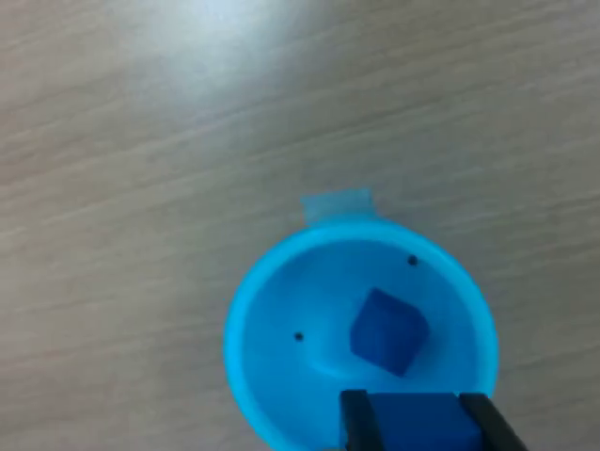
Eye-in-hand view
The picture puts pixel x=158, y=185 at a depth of 283 millimetres.
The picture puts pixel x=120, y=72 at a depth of 274 millimetres.
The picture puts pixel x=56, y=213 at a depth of 290 millimetres.
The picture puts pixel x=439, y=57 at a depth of 261 millimetres.
